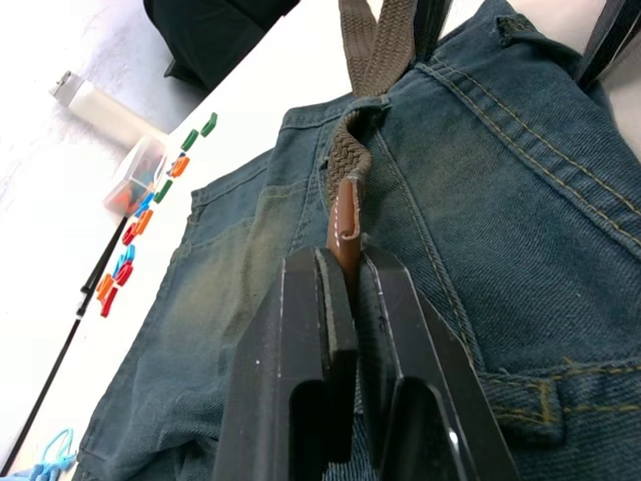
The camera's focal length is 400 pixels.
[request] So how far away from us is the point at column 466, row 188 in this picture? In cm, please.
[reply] 15.0
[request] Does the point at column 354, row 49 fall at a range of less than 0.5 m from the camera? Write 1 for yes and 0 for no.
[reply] 1
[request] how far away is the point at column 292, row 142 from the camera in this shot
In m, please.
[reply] 0.301
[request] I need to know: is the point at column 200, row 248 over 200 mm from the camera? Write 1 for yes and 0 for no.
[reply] 1
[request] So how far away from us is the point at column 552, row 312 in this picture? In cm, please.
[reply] 9.8
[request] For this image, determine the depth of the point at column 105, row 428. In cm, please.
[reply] 28.6
